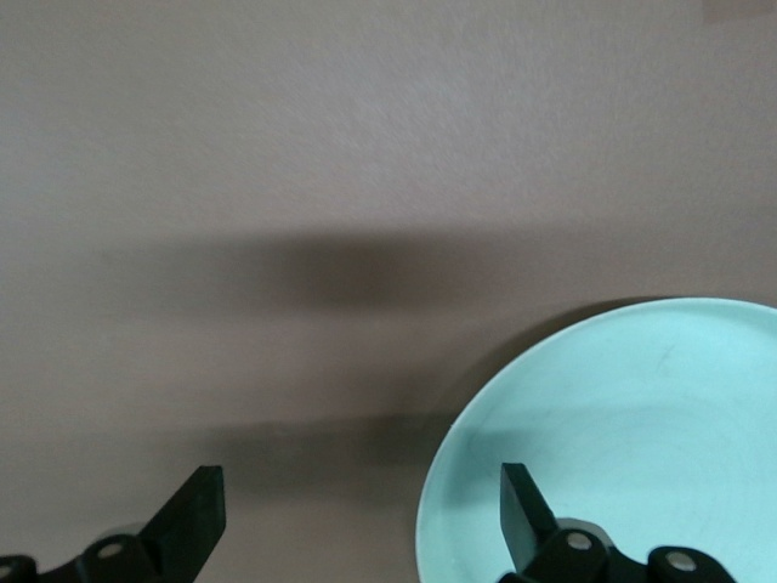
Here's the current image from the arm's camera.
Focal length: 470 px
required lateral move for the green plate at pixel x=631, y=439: right
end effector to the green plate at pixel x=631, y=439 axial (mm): 17
